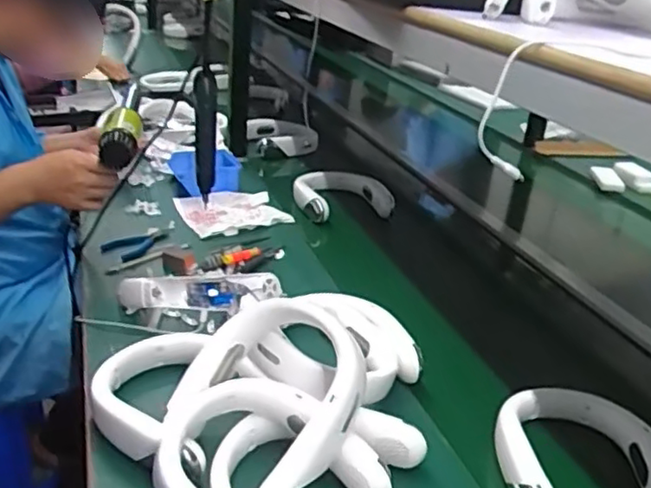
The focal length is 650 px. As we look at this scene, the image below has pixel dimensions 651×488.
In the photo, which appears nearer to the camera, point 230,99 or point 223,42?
point 230,99

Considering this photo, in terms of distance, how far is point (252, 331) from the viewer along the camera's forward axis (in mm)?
742

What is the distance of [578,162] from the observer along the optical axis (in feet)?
6.54

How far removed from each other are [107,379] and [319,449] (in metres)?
0.26

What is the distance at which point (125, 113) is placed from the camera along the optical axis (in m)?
0.98

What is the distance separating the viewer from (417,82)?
278.8 cm

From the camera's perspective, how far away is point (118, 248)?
107.6 cm

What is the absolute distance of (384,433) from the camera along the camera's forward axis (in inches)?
27.94

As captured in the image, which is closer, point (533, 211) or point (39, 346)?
point (39, 346)

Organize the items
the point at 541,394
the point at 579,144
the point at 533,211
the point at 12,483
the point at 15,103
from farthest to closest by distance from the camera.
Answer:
1. the point at 533,211
2. the point at 579,144
3. the point at 12,483
4. the point at 15,103
5. the point at 541,394

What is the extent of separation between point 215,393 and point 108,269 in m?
0.47

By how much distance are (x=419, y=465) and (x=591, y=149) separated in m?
1.52

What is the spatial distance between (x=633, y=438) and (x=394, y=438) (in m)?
0.32

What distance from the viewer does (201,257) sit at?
1.08m

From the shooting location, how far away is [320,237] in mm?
1347

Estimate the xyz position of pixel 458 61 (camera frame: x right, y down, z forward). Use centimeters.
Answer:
(14.2, -19.5, 69.3)

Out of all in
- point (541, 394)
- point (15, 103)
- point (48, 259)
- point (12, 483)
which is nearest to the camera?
point (541, 394)

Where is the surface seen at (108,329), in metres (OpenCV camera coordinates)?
(-0.290, 0.114, 0.867)

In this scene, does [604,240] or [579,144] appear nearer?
[579,144]

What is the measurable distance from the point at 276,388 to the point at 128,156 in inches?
17.56

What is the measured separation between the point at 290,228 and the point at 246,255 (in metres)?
0.19

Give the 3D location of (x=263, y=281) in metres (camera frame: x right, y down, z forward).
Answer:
(-0.095, 0.058, 0.990)

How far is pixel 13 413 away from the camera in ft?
4.47
